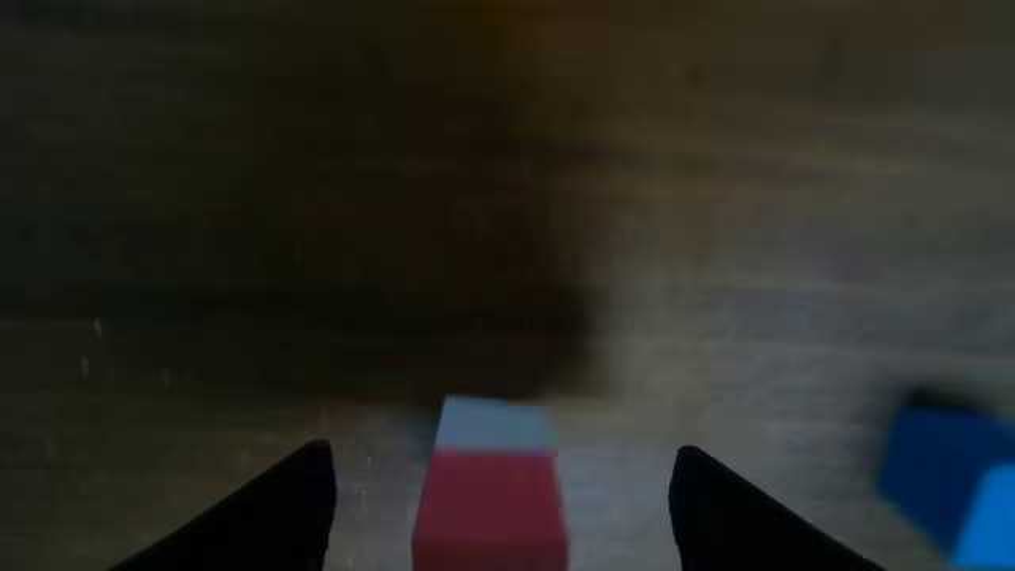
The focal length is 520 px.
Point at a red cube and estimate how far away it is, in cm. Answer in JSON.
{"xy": [494, 506], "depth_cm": 9.1}
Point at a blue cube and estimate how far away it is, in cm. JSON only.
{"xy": [952, 467], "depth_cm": 11.8}
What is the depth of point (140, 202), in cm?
12.1
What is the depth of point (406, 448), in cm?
13.6
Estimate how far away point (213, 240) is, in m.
0.12
